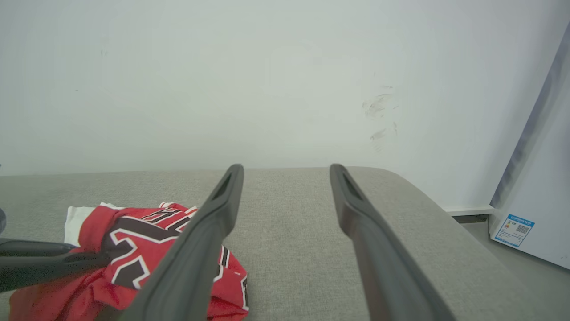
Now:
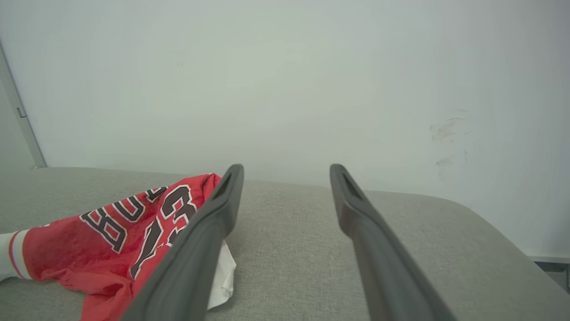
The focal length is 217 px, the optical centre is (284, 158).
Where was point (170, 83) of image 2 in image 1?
[92, 73]
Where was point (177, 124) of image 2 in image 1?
[106, 119]
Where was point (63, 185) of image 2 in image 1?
out of view
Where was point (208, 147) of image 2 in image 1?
[146, 140]
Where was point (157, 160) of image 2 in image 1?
[90, 160]
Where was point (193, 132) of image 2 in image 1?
[127, 125]
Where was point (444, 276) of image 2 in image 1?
hidden
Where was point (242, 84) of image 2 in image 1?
[174, 71]
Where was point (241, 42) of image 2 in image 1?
[167, 25]
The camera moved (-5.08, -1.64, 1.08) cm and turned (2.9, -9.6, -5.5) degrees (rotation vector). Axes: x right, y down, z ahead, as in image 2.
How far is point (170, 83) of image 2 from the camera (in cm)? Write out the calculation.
In image 1: (92, 73)
Lens distortion: too large to triangulate
Estimated depth ≈ 62.4 cm
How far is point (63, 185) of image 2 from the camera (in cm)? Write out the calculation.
In image 1: out of view, so can't triangulate
Estimated depth ≈ 43.8 cm
